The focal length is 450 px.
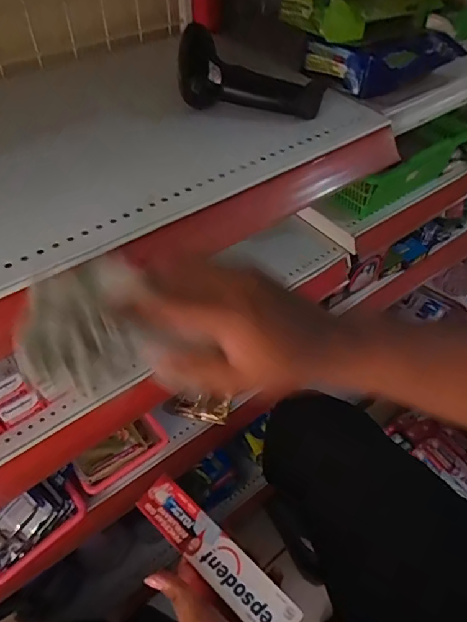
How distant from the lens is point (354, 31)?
50.7 centimetres

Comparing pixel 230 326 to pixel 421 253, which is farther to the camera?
pixel 421 253

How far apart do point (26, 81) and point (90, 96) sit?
8.6 centimetres

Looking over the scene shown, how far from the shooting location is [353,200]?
2.106 feet

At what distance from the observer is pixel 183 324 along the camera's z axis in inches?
10.87

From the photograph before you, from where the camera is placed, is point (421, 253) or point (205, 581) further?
point (421, 253)

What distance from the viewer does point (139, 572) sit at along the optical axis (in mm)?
869

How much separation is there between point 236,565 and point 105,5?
0.693m

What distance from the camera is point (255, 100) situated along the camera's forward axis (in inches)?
19.11

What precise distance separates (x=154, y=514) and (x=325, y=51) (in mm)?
569

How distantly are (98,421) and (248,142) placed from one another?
34.0 cm

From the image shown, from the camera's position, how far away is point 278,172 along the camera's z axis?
45.1 cm

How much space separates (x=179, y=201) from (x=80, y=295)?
15.5cm

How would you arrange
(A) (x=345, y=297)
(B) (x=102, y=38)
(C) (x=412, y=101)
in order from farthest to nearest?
1. (A) (x=345, y=297)
2. (B) (x=102, y=38)
3. (C) (x=412, y=101)

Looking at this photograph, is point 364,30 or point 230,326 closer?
point 230,326

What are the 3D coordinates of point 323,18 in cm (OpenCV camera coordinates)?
(10.2, -33.2, 51.2)

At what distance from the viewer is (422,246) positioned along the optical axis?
2.874ft

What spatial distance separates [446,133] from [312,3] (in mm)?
330

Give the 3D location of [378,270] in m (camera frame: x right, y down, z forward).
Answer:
(0.255, -0.071, 0.793)

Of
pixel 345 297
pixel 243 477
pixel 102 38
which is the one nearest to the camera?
pixel 102 38

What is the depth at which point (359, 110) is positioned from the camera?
50.7 centimetres

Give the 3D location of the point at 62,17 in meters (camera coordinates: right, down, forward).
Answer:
(-0.215, -0.369, 0.569)

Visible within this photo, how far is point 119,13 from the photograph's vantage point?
0.606m
